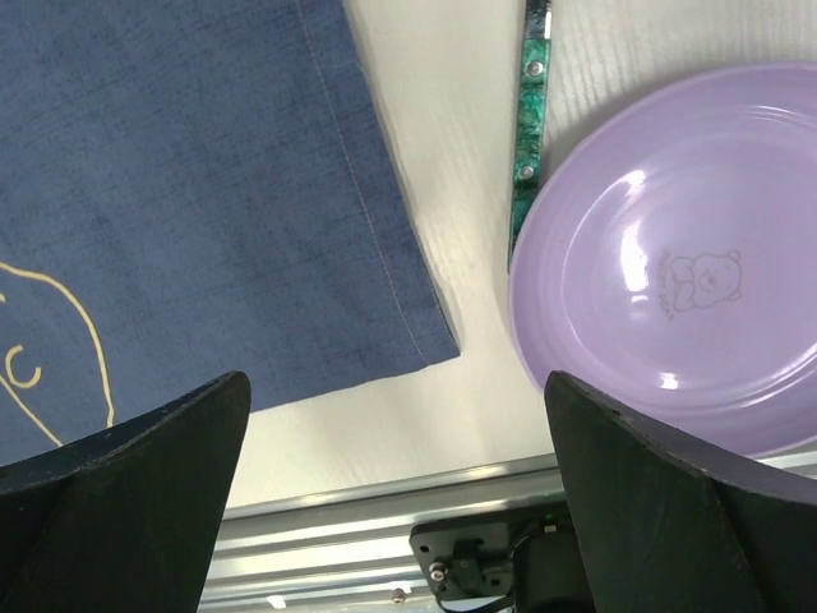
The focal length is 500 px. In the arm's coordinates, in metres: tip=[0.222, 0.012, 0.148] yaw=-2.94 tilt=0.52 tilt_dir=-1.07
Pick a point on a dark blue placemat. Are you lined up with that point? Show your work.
Dark blue placemat: pixel (206, 224)
Spot straight below the gripper: (441, 257)
Error right in the picture ≈ -0.134 m
Error up in the picture ≈ 0.014 m
Picture right, in the arm's axes = (cos(yaw), sin(yaw)) = (cos(-2.94), sin(-2.94)) = (-0.980, -0.200)
Picture up, in the arm's axes = (-sin(yaw), cos(yaw)) = (0.200, -0.980)
Move = error right * picture right + error up * picture up = -0.134 * (-0.980, -0.200) + 0.014 * (0.200, -0.980) = (0.134, 0.013) m
New position = tip + move = (0.222, 0.012) + (0.134, 0.013) = (0.356, 0.025) m
Length of the move = sqrt(0.134^2 + 0.013^2) = 0.135 m
Lined up (within 0.02 m)? 0.135 >= 0.02, so no
